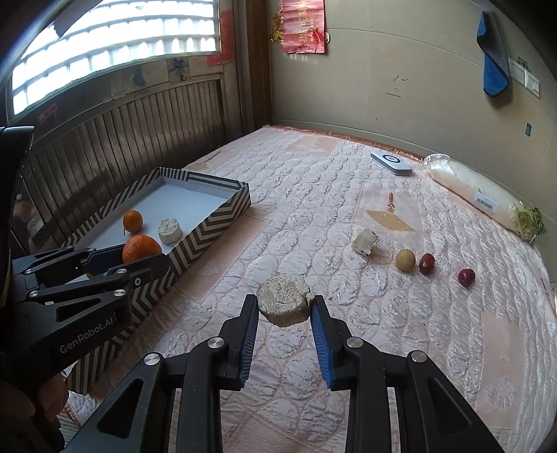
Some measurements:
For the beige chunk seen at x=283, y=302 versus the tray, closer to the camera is the beige chunk.
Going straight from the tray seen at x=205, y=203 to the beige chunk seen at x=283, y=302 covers 24.3 cm.
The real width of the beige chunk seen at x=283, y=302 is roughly 2.7 cm.
